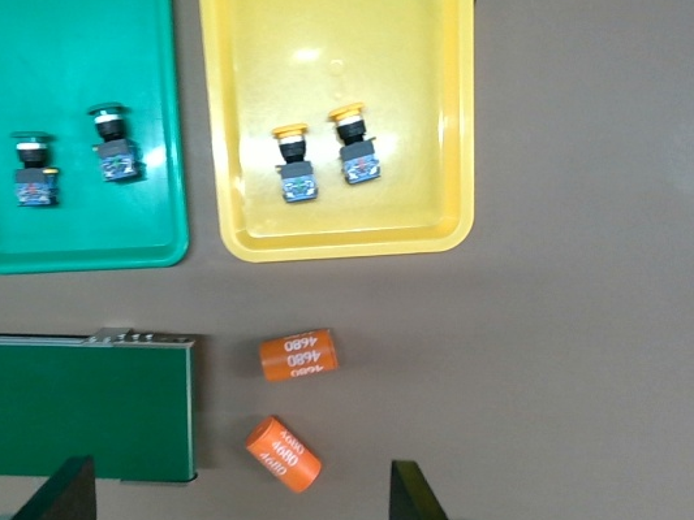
**Before I do anything, I need to know how wide the orange cylinder located at (279, 450) is. In mm, please.**
46 mm

**Looking at this photo, what's the depth of the green tray located at (30, 50) (mm)?**
536 mm

**longest dimension the orange cylinder located at (279, 450)
In mm, please.**
89 mm

**Tell me how far into the scene the orange cylinder located at (279, 450) sits, measured from the camera. In mm, please.**
566 mm

**Say how far the orange cylinder located at (279, 450) is from the yellow tray located at (298, 46). In mm, please.**
438 mm

